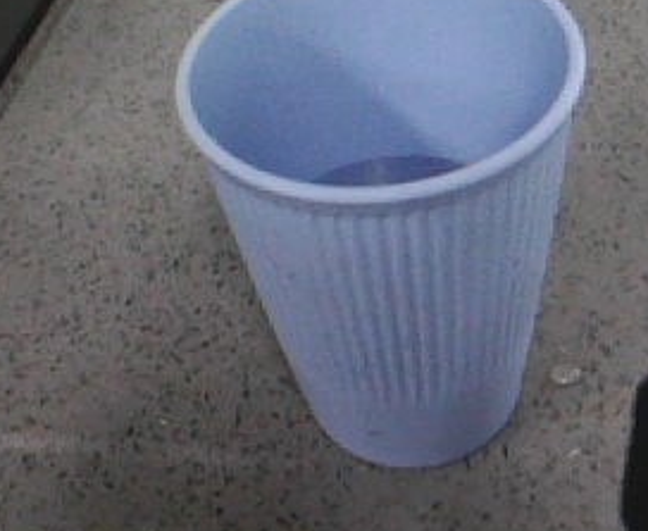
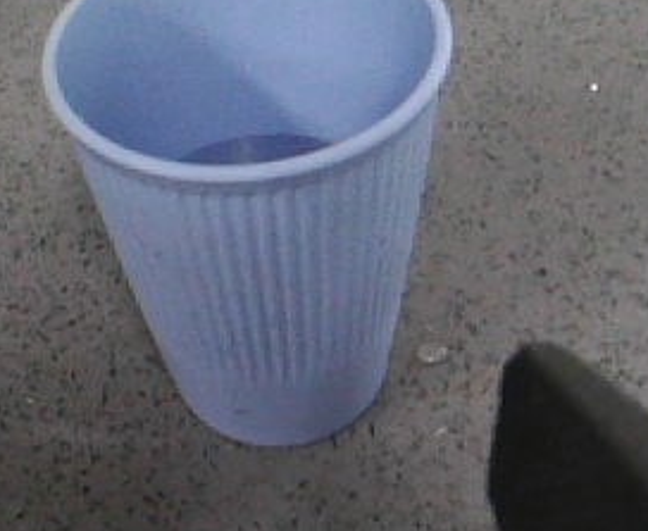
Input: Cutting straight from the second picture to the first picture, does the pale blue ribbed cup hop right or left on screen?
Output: right
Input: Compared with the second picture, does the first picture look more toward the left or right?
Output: left
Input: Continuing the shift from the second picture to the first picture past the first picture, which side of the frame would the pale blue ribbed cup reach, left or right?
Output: right
